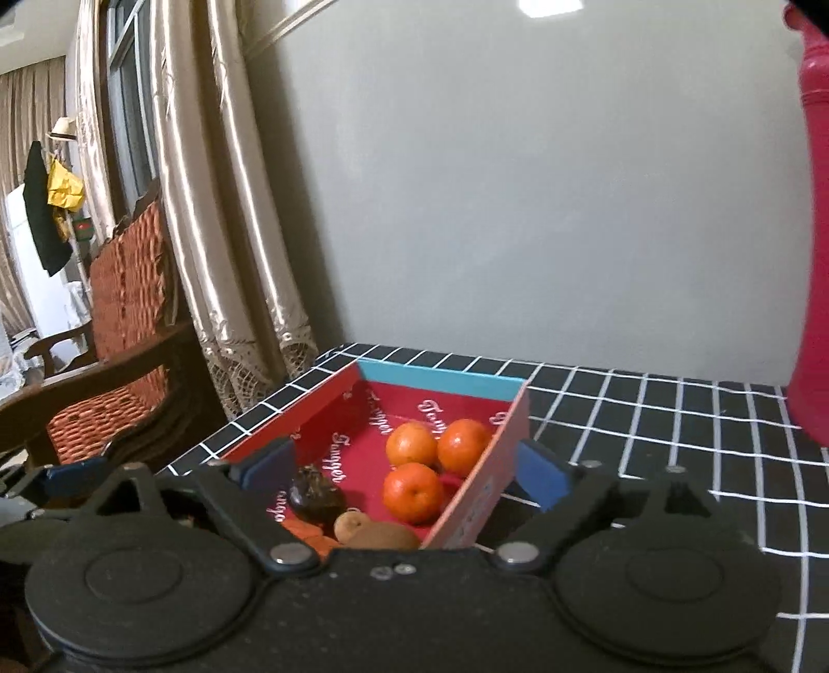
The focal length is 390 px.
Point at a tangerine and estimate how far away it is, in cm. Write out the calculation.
Pixel: (413, 489)
Edges: (382, 493), (443, 493)
Apparent span = 443 - 382 = 61 px
Actual span ≈ 4.0 cm
Depth = focal length · actual span / apparent span = 390 · 4.0 / 61 = 25.6 cm
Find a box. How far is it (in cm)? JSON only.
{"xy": [338, 426], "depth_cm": 34.8}
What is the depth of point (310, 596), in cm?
4.7
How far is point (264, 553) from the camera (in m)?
0.06
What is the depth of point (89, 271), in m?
1.72
